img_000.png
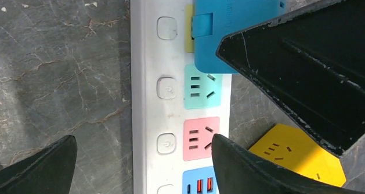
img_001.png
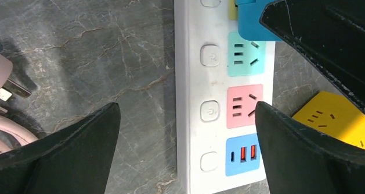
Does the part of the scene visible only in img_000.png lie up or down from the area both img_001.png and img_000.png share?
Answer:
up
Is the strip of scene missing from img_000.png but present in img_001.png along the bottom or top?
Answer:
bottom
